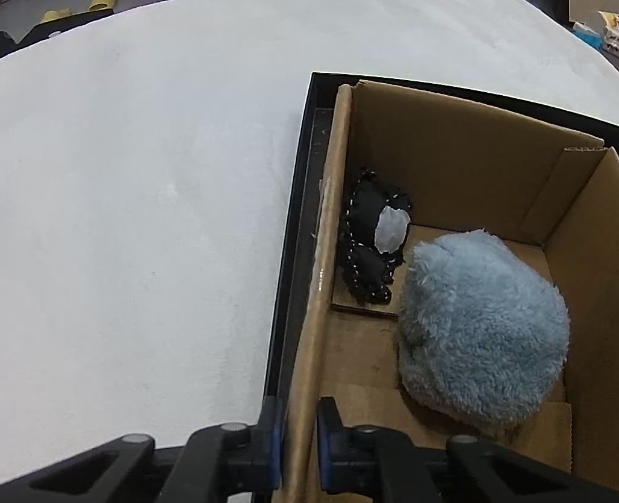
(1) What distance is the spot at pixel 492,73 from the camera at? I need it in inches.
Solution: approximately 15.9 in
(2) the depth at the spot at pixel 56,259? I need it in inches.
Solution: approximately 10.2 in
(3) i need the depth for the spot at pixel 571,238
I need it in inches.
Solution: approximately 8.5 in
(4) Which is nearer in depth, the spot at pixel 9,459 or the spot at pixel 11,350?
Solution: the spot at pixel 9,459
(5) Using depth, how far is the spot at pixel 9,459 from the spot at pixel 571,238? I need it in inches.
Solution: approximately 12.8 in
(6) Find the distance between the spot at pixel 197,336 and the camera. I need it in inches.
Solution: approximately 9.0 in
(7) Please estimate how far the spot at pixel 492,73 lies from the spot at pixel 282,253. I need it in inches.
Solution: approximately 12.5 in
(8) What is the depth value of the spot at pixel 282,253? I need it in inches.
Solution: approximately 9.4 in
